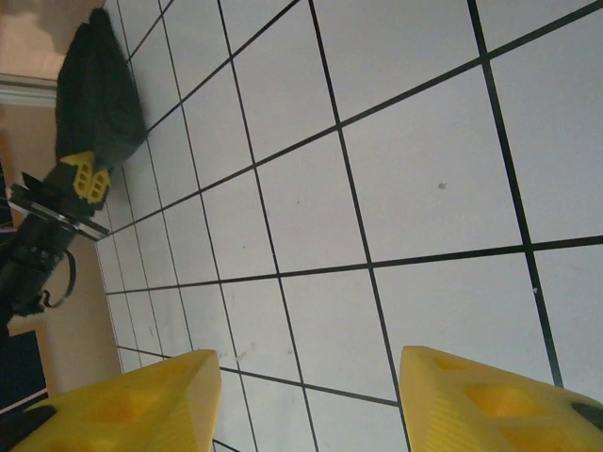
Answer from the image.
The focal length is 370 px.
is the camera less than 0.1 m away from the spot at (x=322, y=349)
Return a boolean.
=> false
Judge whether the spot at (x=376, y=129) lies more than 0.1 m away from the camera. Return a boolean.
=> true
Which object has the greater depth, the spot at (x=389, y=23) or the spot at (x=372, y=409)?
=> the spot at (x=372, y=409)
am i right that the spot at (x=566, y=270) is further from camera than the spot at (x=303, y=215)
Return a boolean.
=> false
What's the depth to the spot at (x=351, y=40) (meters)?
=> around 0.243 m
